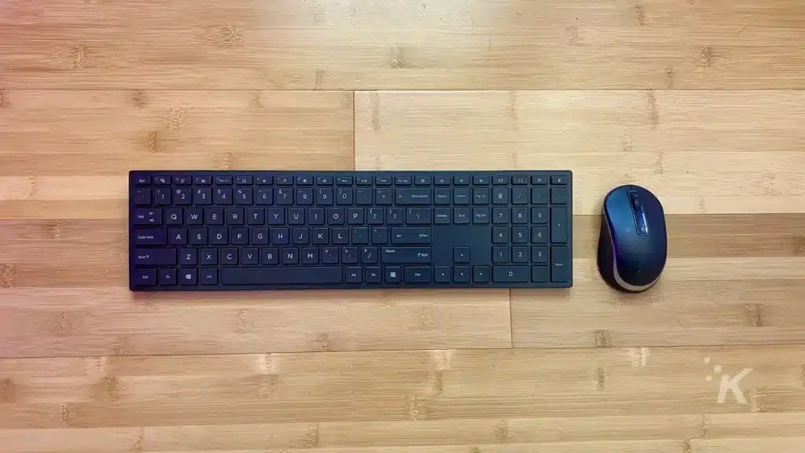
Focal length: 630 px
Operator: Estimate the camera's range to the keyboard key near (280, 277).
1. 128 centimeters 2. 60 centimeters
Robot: 2.
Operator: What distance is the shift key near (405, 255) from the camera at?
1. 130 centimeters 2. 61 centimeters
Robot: 2.
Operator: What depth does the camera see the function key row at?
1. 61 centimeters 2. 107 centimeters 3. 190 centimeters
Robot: 1.
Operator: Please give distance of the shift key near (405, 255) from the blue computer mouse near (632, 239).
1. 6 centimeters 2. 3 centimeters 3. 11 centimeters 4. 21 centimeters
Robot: 4.
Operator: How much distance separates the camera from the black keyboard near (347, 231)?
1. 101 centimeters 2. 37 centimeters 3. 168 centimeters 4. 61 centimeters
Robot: 4.
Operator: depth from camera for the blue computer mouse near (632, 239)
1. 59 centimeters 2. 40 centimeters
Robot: 1.
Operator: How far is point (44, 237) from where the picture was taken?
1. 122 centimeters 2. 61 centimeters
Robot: 2.
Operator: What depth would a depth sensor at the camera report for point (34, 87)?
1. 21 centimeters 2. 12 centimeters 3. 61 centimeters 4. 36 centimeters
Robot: 3.
